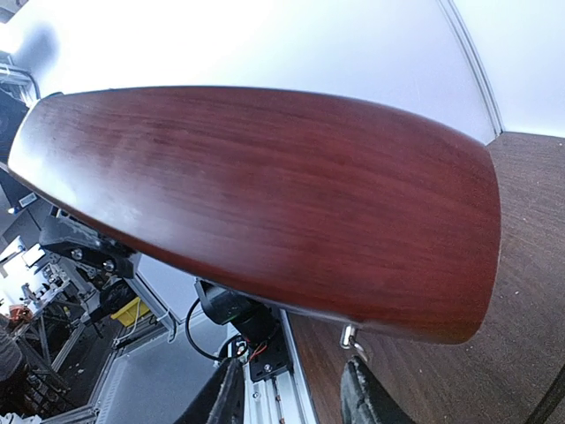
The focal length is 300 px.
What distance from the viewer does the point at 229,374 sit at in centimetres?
7.8

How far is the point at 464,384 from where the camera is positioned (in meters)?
0.238

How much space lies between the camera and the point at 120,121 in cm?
9.5

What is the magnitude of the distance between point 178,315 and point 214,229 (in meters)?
0.702

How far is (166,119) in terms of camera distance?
9.2cm

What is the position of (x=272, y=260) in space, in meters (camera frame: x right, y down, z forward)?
(-0.004, 0.013, 0.078)

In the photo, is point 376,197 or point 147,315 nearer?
point 376,197

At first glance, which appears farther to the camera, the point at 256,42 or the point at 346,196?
the point at 256,42

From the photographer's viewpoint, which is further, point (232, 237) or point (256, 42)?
point (256, 42)

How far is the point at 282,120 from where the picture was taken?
8.5cm

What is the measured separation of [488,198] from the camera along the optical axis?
80 millimetres

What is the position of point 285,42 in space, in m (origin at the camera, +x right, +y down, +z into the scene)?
(-0.003, -0.354, 0.569)

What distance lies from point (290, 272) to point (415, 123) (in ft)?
0.188

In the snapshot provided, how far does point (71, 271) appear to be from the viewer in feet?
3.431

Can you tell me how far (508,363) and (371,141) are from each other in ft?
1.011

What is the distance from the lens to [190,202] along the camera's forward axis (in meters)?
0.083

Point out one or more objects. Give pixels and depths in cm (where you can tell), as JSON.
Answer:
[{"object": "metronome", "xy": [265, 193], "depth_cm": 8.1}, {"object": "small metal key", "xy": [350, 336]}]

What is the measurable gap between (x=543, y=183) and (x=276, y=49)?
1.932 feet
